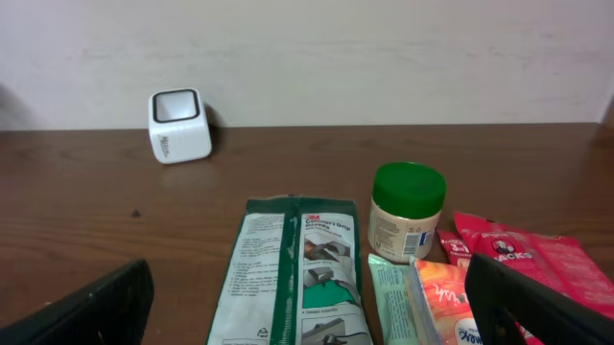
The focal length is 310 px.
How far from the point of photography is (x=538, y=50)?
0.539 m

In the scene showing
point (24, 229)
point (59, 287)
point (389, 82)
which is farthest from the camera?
point (389, 82)

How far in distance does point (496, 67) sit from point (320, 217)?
17.73 inches

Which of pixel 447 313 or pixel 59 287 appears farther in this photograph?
pixel 59 287

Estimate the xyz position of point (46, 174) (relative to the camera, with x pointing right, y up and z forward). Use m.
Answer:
(-0.405, -0.006, 0.484)

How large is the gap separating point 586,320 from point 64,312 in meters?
0.104

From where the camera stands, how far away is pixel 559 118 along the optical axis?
60.2 centimetres

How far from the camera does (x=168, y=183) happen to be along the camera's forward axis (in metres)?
0.454

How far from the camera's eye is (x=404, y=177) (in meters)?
0.298

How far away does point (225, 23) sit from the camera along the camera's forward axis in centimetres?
52.8

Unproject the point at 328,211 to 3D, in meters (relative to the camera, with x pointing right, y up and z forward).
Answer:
(0.030, -0.048, 0.376)

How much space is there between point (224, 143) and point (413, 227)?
0.388m

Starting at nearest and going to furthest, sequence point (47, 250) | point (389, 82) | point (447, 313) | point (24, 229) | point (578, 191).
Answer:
point (447, 313), point (47, 250), point (24, 229), point (578, 191), point (389, 82)

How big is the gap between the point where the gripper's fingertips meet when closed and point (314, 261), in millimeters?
206

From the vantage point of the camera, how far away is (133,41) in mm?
547

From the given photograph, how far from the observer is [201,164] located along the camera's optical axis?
1.647ft

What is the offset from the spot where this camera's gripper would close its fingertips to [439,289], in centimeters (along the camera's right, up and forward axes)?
(10.1, -5.3, 13.5)

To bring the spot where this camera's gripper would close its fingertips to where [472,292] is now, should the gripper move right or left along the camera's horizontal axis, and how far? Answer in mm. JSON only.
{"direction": "right", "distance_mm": 51}

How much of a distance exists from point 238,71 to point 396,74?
0.289 meters

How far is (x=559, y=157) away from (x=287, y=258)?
0.480 m

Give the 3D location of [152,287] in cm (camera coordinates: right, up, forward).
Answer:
(-4.6, -3.5, 9.4)

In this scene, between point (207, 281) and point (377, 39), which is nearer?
point (207, 281)

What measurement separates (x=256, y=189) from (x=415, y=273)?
25.2 centimetres

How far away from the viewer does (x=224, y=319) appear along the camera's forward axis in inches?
10.03

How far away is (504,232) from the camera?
11.91 inches

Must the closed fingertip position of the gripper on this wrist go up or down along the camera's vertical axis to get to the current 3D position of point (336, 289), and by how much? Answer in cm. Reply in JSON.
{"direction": "down", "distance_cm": 6.6}
